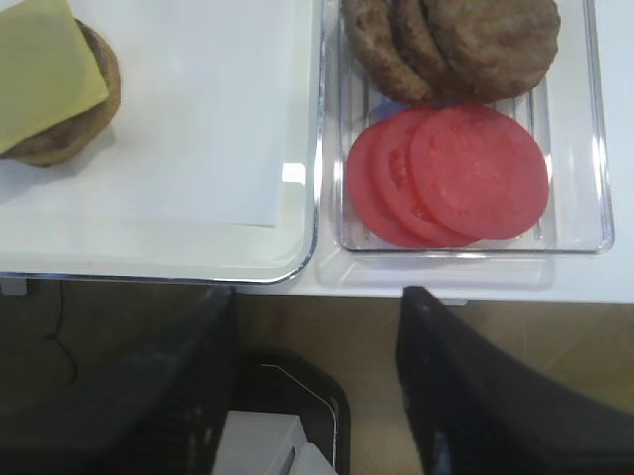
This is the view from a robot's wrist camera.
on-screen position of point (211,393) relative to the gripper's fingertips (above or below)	Below.
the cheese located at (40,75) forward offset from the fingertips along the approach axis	180 mm.
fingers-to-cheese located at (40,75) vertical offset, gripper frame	Up 44 mm.
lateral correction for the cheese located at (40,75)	Left.
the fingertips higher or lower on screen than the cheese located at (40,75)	Lower.
